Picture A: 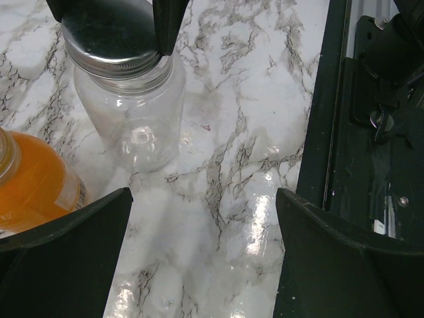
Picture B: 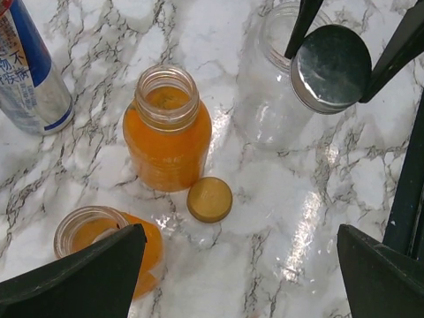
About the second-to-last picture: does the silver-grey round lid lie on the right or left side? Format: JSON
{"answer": "left"}
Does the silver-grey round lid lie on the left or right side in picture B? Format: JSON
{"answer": "right"}
